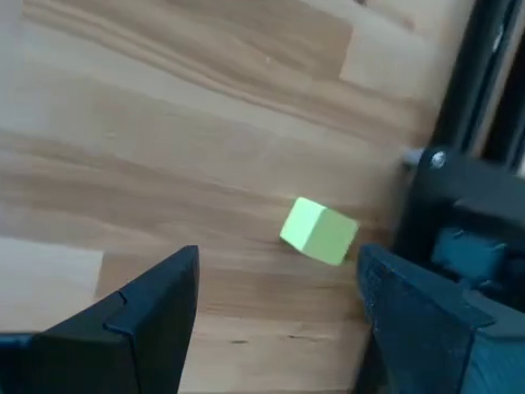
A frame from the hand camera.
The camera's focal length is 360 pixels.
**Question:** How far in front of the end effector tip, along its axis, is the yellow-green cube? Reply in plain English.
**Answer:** Moving straight along its axis, the tool tip reaches the level of the yellow-green cube after 9.1 centimeters.

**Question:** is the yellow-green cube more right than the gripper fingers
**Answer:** Yes

